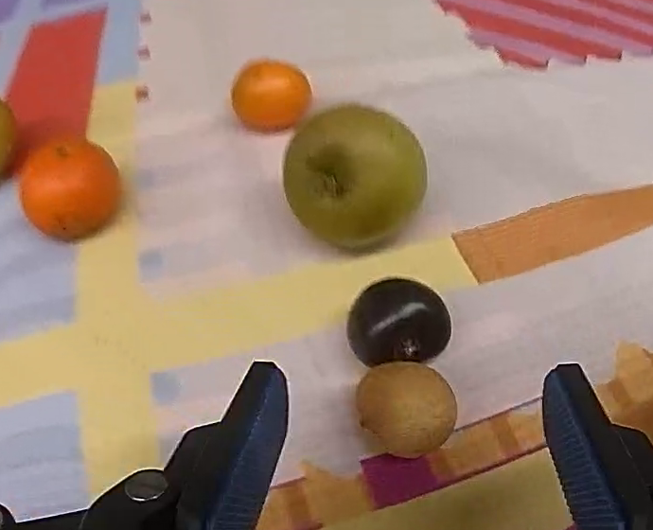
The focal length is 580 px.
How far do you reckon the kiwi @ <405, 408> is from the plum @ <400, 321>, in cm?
2.6 cm
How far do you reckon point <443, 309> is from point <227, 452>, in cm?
9.1 cm
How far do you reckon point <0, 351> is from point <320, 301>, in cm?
11.8 cm
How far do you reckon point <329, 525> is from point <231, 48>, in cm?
25.5 cm
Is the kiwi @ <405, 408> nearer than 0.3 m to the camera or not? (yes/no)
yes
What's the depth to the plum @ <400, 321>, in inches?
6.3 in
